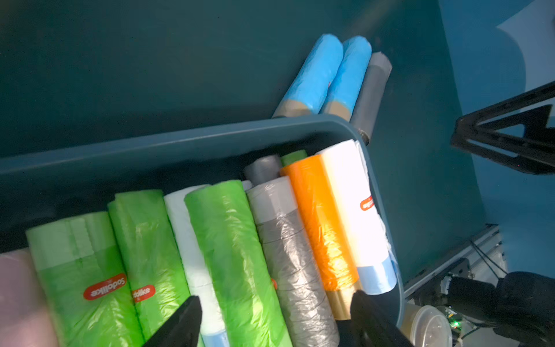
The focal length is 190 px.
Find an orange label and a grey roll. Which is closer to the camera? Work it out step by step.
Orange label: at (103, 288), depth ≈ 13.3 cm
Grey roll: at (311, 323), depth ≈ 15.7 cm
Depths: 13.3 < 15.7
Closer: orange label
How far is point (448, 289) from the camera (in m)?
0.363
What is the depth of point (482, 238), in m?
0.472
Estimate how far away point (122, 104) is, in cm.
18.7
